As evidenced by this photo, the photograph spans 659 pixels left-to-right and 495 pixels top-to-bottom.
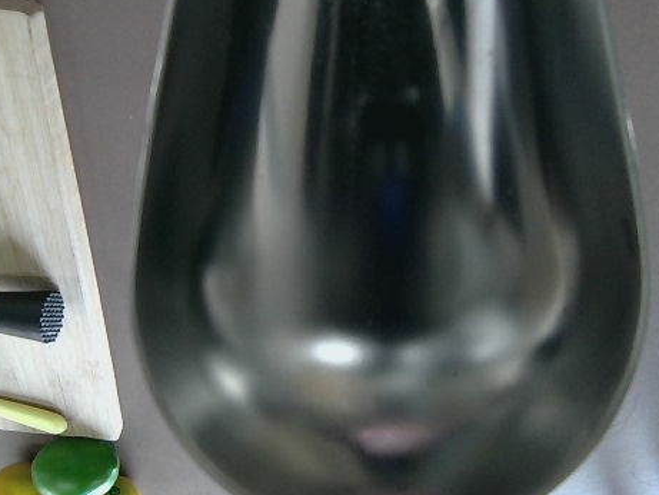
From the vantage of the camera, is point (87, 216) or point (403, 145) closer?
point (403, 145)

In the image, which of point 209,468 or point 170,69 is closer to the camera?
point 209,468

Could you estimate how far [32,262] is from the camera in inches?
15.43

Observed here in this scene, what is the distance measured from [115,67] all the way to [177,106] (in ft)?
0.710

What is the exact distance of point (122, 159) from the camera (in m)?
0.361

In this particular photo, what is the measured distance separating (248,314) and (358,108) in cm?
4.6

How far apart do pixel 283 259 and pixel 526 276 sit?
47 millimetres

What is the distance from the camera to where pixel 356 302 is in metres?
0.114

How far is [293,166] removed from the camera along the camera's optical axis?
0.123m

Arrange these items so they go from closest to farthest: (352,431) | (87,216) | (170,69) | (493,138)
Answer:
(352,431)
(493,138)
(170,69)
(87,216)

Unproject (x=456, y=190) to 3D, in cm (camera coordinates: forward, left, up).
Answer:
(12.7, -2.4, 1.1)

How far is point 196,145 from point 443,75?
0.053m

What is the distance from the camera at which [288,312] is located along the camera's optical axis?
11.4cm

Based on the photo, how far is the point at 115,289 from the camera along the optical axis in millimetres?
422

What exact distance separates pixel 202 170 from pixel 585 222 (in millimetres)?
87

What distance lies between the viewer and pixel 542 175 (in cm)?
13.6

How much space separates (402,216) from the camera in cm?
12.1

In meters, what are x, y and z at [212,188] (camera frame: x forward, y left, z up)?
(0.124, 0.022, 0.011)

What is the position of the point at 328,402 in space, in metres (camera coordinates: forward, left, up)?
(0.111, 0.000, -0.026)

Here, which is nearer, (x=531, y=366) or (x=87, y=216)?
(x=531, y=366)

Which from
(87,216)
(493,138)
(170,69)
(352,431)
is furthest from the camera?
(87,216)

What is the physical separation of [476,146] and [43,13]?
0.257m

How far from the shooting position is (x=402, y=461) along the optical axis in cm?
10.7
